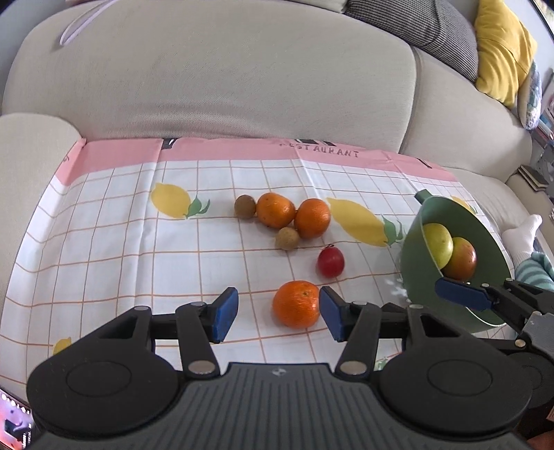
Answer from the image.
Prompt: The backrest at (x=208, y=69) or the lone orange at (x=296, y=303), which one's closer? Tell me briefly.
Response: The lone orange, it seems.

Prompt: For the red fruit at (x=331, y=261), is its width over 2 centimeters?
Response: Yep

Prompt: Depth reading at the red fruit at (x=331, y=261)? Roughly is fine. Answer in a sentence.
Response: The depth is 28 centimeters.

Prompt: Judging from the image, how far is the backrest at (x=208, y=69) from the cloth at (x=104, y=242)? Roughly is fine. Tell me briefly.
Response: Around 35 centimeters, point to point.

